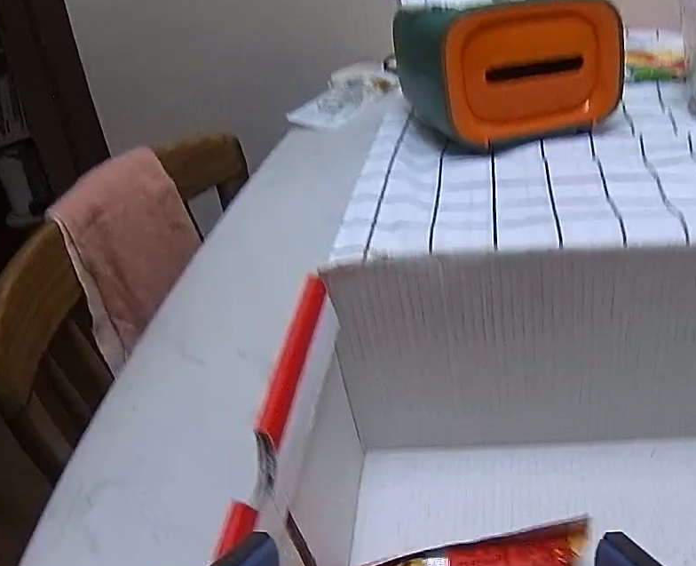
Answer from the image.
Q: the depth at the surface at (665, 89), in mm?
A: Its depth is about 688 millimeters.
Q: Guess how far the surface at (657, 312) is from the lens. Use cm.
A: Looks like 26 centimeters.
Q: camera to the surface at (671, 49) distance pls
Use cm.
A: Roughly 79 centimeters.
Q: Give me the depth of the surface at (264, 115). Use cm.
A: Around 109 centimeters.
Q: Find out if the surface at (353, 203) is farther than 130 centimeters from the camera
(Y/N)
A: N
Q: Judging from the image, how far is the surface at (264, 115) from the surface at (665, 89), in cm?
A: roughly 64 centimeters
